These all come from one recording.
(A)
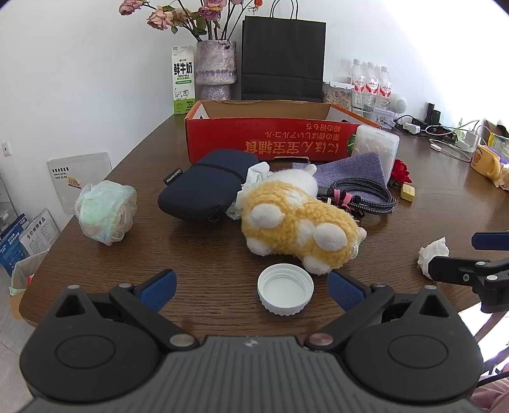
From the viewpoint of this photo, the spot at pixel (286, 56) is 61.5 centimetres away.
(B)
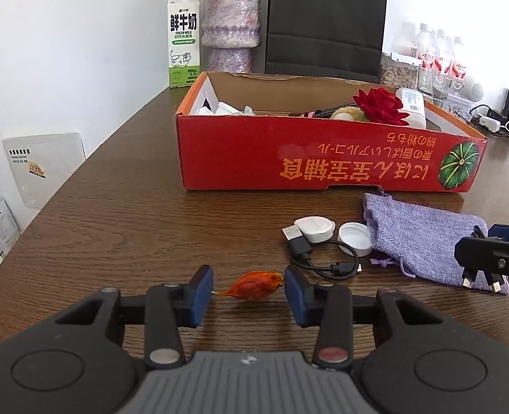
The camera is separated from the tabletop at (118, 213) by 23.3 centimetres.
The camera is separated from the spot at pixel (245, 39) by 53.9 centimetres.
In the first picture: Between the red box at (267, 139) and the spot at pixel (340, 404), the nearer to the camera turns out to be the spot at pixel (340, 404).
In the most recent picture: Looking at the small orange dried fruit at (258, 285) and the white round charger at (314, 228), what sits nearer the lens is the small orange dried fruit.
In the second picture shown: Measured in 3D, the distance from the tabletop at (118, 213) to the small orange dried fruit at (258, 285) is 14.8 centimetres.
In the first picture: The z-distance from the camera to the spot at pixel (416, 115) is 80.5 centimetres.
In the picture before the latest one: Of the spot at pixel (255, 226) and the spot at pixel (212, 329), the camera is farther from the spot at pixel (255, 226).
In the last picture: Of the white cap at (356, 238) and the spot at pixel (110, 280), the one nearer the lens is the spot at pixel (110, 280).
